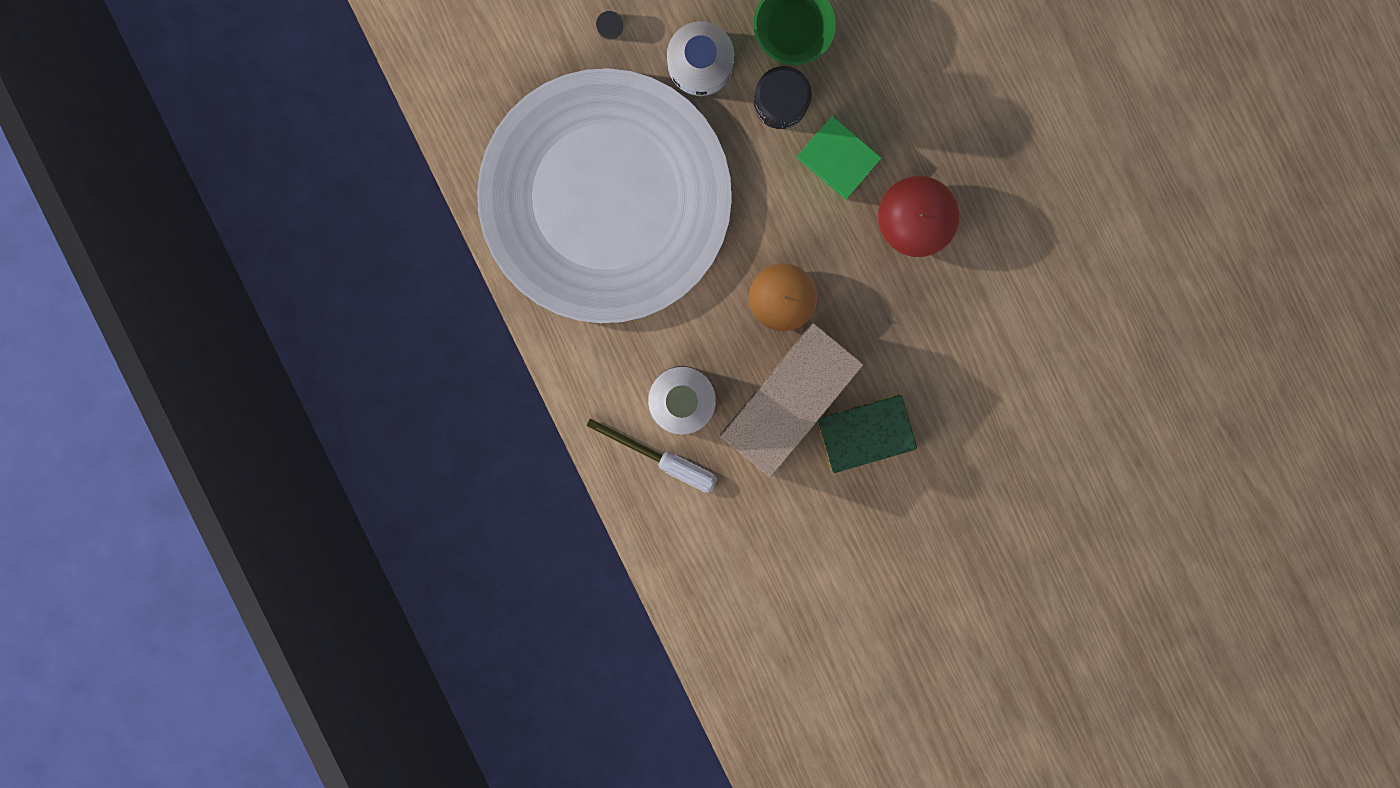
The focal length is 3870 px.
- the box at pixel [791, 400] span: 0.14 meters.
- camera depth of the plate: 3.78 meters.
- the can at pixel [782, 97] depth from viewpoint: 3.64 meters.
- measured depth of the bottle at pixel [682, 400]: 3.61 meters.
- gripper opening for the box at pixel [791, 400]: 0.06 meters.
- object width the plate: 0.25 meters.
